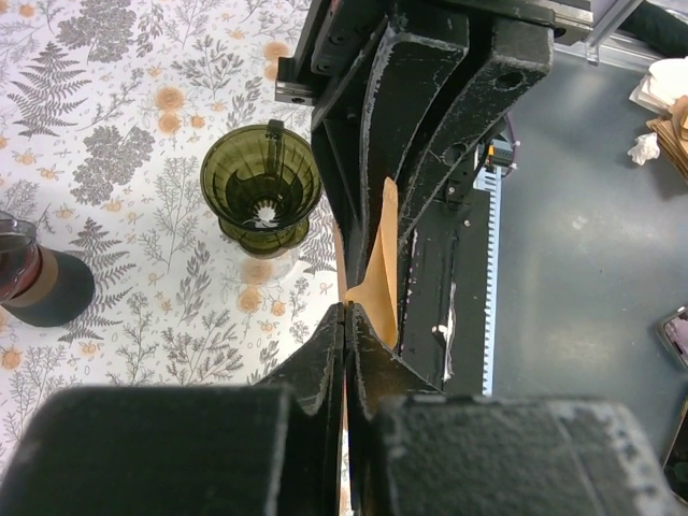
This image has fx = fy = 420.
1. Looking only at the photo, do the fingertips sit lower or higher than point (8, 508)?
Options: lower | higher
higher
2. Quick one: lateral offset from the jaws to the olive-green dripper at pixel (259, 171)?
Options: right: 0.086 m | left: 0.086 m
left: 0.086 m
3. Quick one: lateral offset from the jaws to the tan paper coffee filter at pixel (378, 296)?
right: 0.013 m
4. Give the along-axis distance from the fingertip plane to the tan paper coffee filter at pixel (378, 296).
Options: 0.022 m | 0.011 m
0.011 m
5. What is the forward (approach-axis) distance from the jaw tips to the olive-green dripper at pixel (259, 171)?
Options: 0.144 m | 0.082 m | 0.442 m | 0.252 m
0.252 m
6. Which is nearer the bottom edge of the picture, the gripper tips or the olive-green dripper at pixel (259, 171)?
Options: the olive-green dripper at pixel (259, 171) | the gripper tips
the gripper tips
